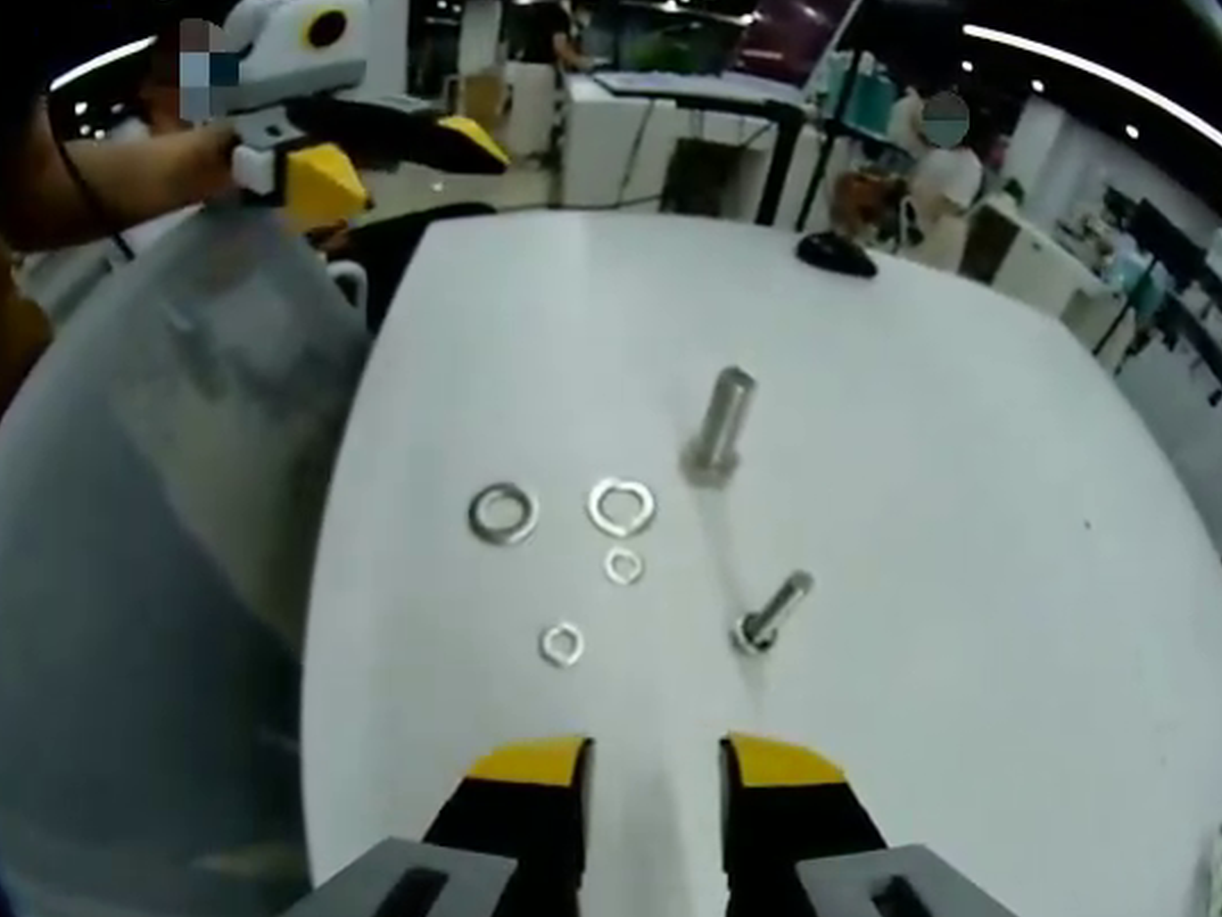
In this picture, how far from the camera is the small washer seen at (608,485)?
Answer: 9.9 in.
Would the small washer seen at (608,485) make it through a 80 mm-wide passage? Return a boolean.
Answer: True
